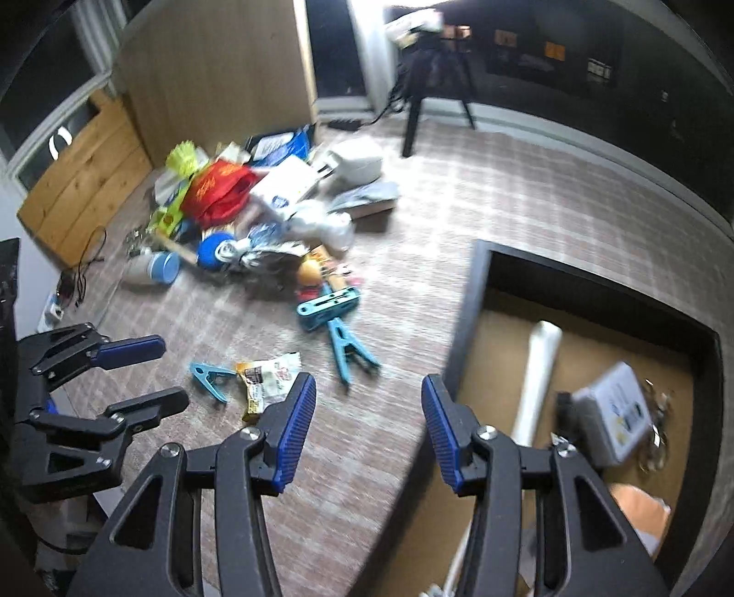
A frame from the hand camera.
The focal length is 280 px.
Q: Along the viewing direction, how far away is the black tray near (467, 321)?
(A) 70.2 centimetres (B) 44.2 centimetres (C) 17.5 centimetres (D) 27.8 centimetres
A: C
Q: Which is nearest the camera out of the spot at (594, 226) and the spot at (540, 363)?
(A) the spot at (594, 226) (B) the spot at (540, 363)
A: B
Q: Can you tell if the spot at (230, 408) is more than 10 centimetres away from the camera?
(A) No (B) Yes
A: B
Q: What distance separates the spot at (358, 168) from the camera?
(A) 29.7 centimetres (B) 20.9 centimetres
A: A
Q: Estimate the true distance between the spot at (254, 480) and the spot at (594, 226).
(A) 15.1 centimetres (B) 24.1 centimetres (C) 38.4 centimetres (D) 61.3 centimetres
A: C
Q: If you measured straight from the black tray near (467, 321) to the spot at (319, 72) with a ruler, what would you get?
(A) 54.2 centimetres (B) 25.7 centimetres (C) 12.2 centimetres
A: A
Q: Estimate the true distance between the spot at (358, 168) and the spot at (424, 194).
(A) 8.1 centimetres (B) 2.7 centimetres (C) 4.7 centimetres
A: A
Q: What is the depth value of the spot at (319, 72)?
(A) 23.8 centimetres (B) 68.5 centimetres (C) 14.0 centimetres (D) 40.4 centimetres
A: D
